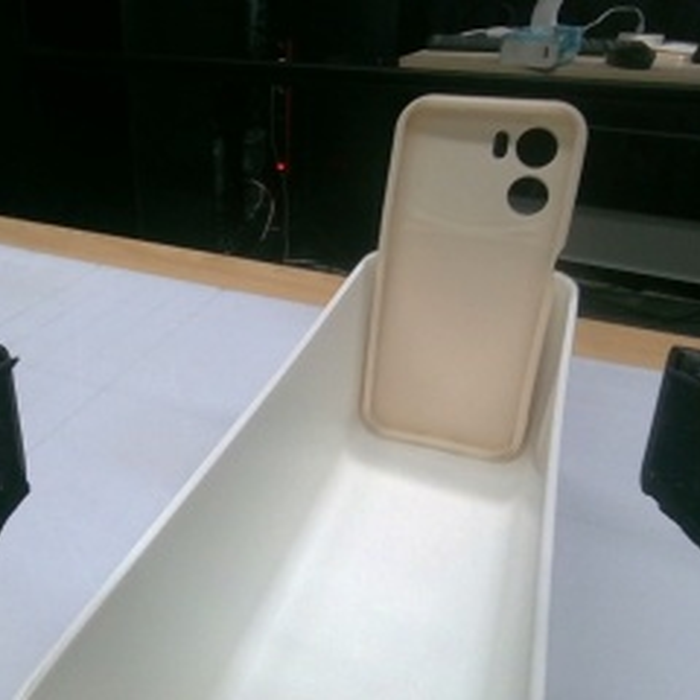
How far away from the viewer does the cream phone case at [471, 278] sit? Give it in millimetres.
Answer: Somewhere near 307 mm.
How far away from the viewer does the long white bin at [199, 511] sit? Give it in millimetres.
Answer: Somewhere near 184 mm.
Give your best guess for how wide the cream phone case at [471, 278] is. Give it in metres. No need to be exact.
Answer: My estimate is 0.08 m.
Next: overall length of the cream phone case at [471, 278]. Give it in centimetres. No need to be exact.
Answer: Probably 17 cm.
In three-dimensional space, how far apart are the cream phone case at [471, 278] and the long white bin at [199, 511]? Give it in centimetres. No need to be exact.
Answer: It comes to 19 cm.
